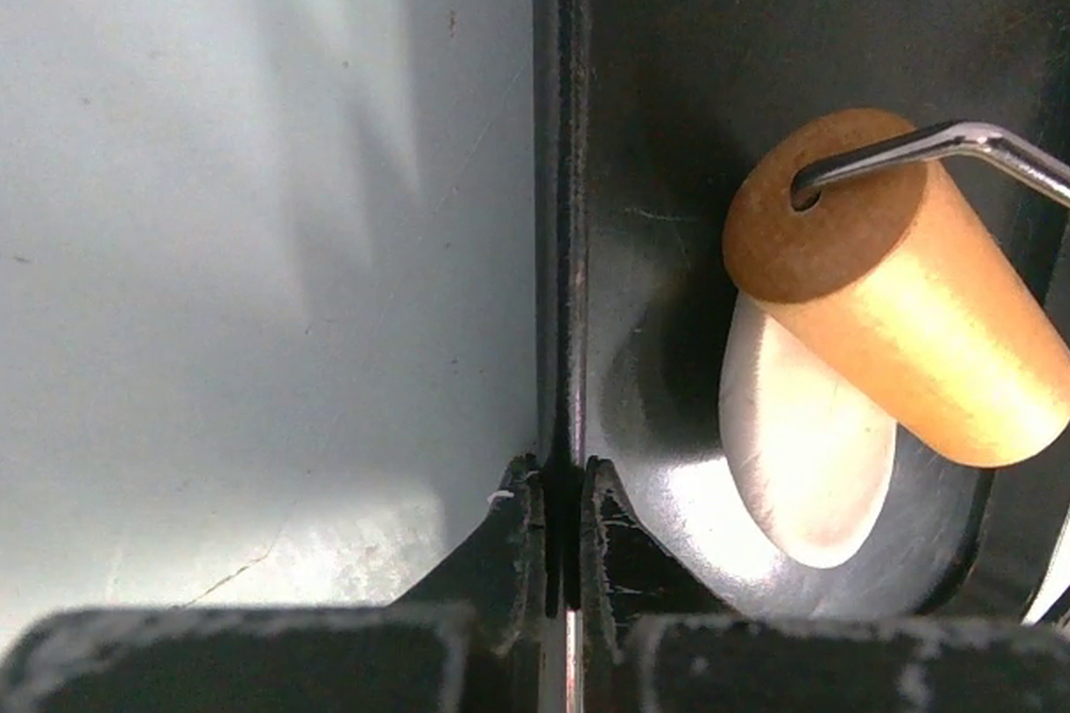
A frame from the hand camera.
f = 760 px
If the picture were flipped upside down, would the dough be above the wooden handle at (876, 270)?

yes

Hit the dough sideways toward the nearest side edge of the frame. Which way is that, left or right?

right

